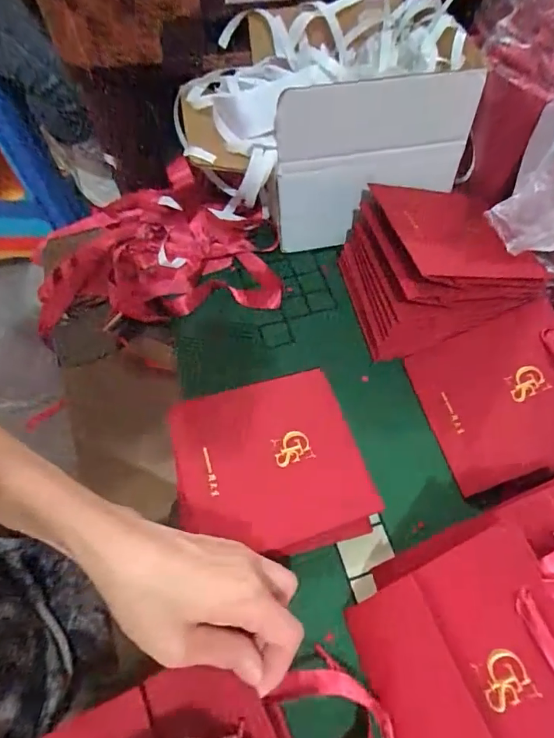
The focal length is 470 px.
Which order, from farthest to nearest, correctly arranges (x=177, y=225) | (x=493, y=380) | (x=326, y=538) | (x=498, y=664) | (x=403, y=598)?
(x=177, y=225)
(x=493, y=380)
(x=326, y=538)
(x=403, y=598)
(x=498, y=664)

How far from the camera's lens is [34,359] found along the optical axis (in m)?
1.145

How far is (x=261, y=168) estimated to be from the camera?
44.7cm

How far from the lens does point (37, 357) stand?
3.744 ft

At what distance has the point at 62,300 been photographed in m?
0.498

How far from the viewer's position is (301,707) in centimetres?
41.5

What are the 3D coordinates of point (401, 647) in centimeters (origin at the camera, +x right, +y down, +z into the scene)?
(8.0, 17.7, 28.8)

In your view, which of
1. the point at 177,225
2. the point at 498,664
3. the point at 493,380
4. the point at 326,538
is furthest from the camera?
the point at 177,225

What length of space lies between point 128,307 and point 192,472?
8.27 inches

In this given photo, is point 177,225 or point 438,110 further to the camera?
point 177,225

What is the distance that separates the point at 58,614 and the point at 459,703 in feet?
1.189

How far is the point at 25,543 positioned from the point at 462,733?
0.386 metres

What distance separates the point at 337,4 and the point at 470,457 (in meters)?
0.453

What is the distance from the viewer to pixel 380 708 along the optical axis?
0.280m

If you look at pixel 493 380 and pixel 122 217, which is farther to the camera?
pixel 122 217

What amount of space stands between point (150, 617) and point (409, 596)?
0.159m

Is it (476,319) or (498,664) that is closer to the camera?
(498,664)

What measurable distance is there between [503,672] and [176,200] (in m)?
0.527

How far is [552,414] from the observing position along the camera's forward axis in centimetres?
36.0

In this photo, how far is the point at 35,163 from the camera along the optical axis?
95.1cm

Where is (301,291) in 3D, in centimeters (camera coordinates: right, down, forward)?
(2.8, -8.2, 49.4)

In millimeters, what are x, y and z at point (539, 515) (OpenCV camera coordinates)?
(163, 91, 273)

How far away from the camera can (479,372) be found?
390 mm
